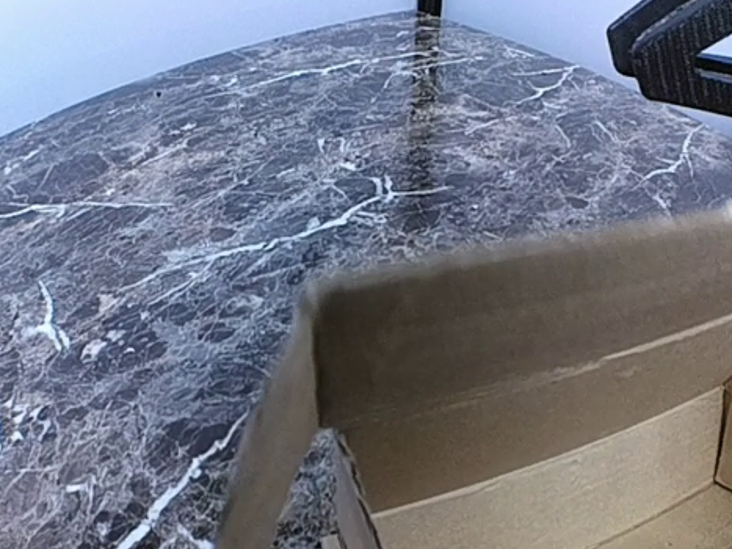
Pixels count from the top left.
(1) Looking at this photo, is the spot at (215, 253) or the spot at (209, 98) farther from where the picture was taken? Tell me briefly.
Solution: Probably the spot at (209, 98).
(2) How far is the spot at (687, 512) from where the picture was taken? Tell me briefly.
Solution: 18.5 cm, roughly.
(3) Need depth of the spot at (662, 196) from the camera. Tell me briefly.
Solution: Its depth is about 38.0 cm.
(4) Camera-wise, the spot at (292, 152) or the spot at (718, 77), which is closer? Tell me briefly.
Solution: The spot at (718, 77), it seems.
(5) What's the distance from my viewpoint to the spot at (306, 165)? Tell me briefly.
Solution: It's 39.8 cm away.
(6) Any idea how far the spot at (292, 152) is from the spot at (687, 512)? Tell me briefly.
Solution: Somewhere around 35.7 cm.
